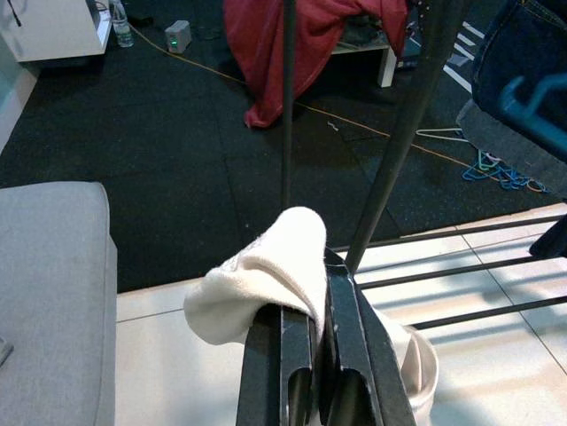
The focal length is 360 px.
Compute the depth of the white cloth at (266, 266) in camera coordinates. 3.0 in
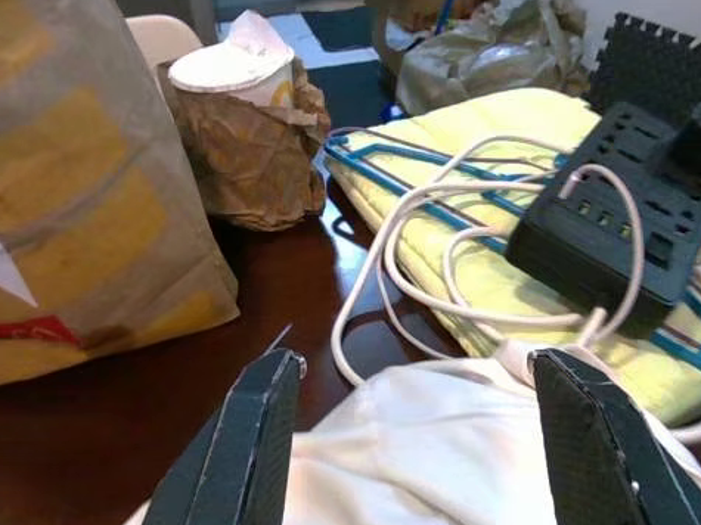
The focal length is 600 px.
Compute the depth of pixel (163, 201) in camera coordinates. 12.5 in
